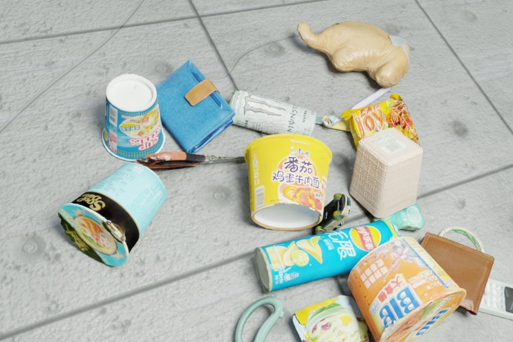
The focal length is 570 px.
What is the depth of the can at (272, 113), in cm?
98.3
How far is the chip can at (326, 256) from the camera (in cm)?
86.7
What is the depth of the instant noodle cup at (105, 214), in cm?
80.6
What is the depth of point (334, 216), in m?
0.88
